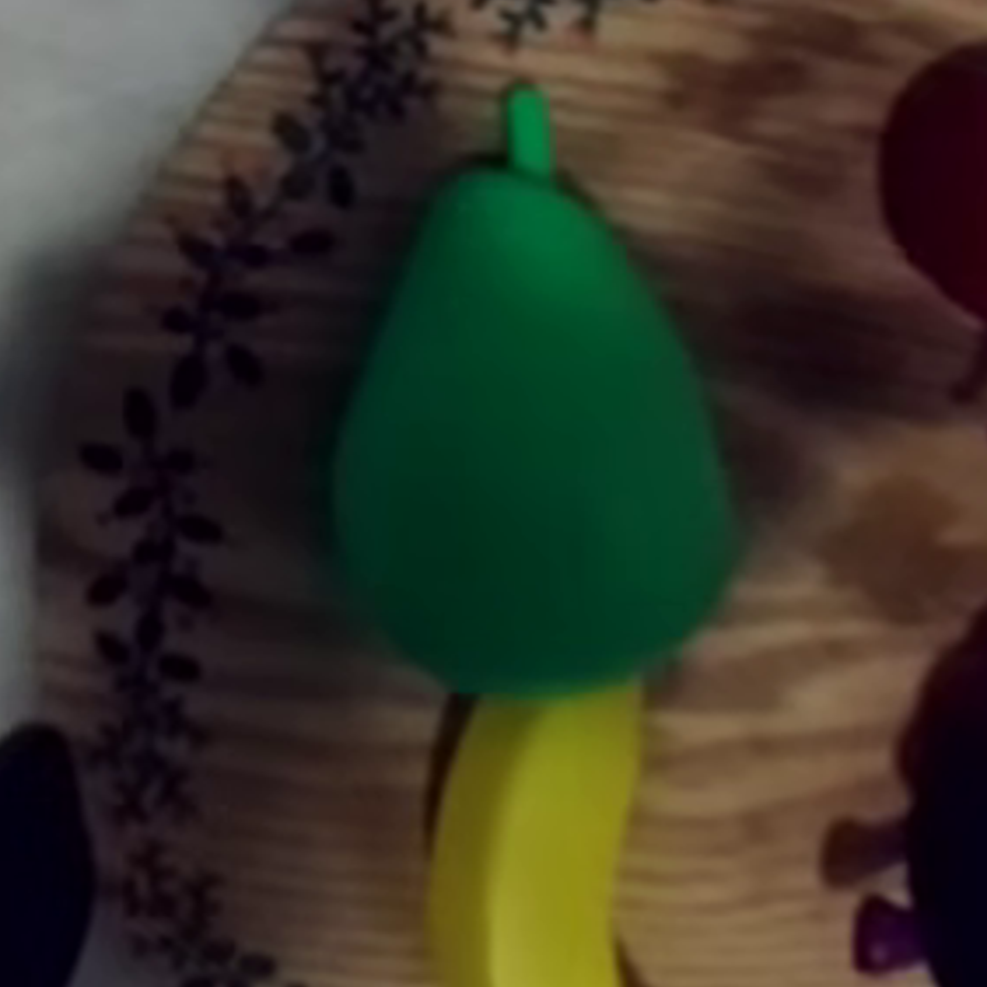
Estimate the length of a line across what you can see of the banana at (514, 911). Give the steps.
Actual size ~ 3.3 cm
Edge pixels: (423, 921), (615, 900)
Apparent size = sqrt((615 - 423)**2 + (921 - 900)**2) = 193 px
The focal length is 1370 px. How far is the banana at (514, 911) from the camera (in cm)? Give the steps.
Distance from the camera = focal length * actual size / apparent size = 1370 * 3.3 / 193 = 23.4 cm
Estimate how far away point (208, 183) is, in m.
0.21
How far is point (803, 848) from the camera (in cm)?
25.9
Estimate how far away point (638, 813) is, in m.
0.25
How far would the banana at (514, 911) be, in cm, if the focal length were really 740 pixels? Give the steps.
Distance from the camera = focal length * actual size / apparent size = 740 * 3.3 / 193 = 12.7 cm
